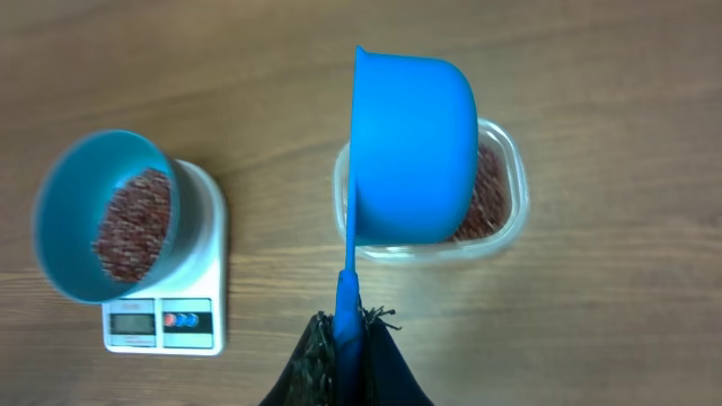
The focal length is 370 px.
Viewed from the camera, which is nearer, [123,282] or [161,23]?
[123,282]

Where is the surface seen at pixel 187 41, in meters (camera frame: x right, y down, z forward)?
(-0.229, -0.215, 0.488)

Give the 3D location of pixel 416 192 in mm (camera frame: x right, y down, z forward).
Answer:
(21, -3, 131)

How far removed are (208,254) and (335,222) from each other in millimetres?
145

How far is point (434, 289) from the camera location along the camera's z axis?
364mm

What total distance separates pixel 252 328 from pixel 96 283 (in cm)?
16.4

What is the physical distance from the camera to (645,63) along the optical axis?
1.152 feet

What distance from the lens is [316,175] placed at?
41.3cm

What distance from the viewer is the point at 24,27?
57.0 centimetres

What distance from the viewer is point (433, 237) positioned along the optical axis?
146 millimetres

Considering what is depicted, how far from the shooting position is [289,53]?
448 millimetres

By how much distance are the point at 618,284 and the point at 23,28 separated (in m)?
0.870

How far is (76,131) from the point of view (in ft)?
1.671

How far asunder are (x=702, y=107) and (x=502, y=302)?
0.256 m

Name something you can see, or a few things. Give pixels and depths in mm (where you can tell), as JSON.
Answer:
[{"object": "blue scoop", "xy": [412, 147], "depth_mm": 127}, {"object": "clear tub", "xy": [495, 193]}]

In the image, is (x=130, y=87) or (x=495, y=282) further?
(x=130, y=87)

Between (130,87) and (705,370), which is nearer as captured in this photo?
(705,370)

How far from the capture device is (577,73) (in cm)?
36.5
